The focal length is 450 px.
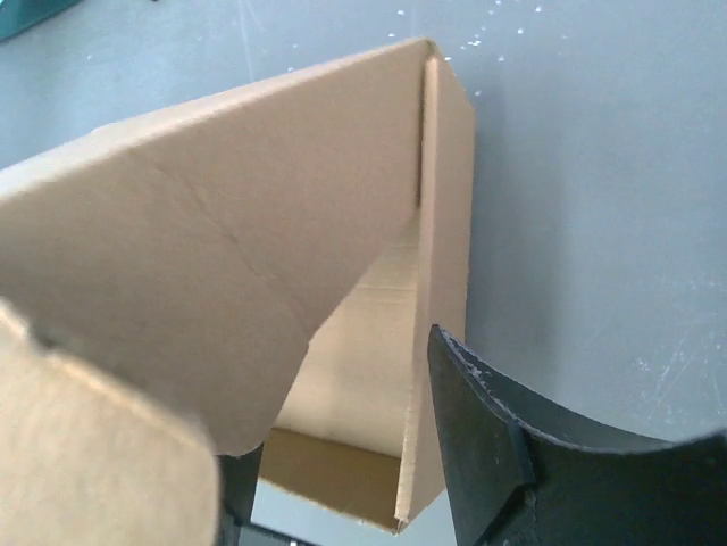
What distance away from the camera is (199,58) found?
0.35m

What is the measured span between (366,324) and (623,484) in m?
0.20

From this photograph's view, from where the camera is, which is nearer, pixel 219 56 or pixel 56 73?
pixel 219 56

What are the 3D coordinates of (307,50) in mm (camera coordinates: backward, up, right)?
(-299, 153, -38)

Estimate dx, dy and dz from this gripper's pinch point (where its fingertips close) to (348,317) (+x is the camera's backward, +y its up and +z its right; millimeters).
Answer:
(-101, -3, -5)

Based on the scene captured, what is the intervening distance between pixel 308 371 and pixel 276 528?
9.9cm

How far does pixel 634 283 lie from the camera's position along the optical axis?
0.19 metres

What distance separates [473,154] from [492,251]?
4.9cm

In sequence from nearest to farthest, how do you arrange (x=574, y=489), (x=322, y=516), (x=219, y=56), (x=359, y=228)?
(x=574, y=489) < (x=359, y=228) < (x=322, y=516) < (x=219, y=56)

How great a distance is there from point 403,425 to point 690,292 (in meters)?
0.14

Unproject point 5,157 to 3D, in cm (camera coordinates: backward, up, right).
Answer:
(-50.2, 13.6, -40.9)

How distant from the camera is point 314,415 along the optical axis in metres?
0.26

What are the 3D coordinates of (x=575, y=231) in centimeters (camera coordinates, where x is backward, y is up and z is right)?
(-20.5, 2.1, 9.8)

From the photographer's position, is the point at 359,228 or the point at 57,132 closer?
the point at 359,228

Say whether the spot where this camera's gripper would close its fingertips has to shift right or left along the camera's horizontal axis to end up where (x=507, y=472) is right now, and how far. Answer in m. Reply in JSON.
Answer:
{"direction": "right", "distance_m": 0.028}

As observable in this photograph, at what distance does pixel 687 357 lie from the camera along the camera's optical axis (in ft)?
0.59

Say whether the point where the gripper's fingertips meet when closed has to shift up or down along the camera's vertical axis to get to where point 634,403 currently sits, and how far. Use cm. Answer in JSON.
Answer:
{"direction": "down", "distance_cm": 3.3}

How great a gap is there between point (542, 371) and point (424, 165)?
110mm

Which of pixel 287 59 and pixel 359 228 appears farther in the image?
pixel 287 59

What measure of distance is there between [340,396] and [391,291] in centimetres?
6.7

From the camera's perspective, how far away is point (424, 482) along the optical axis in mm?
168

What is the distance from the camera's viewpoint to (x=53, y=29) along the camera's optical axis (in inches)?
18.87

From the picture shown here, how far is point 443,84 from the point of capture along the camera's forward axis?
0.18m

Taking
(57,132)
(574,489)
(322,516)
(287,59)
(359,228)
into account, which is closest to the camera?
(574,489)

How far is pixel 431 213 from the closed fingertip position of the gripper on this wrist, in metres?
0.06

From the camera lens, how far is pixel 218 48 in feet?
1.13

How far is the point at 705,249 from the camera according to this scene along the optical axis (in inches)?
7.09
